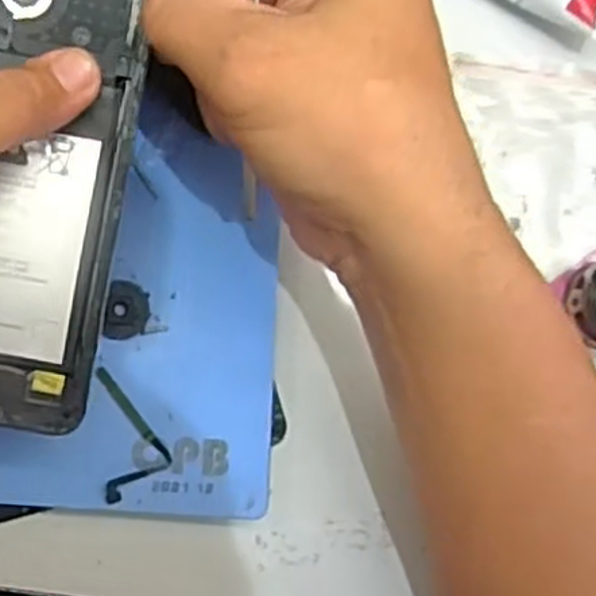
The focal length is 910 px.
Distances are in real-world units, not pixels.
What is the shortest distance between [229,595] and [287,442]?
0.208 ft

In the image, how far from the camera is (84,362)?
11.88 inches

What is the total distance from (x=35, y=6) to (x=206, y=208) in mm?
102

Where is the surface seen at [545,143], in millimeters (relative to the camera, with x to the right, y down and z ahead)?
(98, -62, 406)

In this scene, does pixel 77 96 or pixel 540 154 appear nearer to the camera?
pixel 77 96

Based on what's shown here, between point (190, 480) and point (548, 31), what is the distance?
24.5 centimetres

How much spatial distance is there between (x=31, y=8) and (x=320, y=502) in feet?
0.694

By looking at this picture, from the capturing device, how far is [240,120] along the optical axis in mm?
265

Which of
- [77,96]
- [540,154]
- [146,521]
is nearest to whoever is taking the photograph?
[77,96]

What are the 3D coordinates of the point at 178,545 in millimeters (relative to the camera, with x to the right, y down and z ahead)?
(-46, 96, 346)

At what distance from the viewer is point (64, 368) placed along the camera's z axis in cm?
30.0

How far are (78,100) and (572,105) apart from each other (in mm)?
219

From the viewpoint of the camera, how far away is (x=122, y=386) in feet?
1.115

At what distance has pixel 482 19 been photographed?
40.9 centimetres

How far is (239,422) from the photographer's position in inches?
13.80

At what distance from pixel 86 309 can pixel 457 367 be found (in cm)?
12.0

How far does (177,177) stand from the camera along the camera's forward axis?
1.171ft

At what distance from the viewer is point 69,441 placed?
0.331 m

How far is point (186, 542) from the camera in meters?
0.347

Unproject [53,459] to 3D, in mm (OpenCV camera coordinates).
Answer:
(-92, 61, 329)

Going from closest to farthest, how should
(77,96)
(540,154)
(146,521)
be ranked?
1. (77,96)
2. (146,521)
3. (540,154)
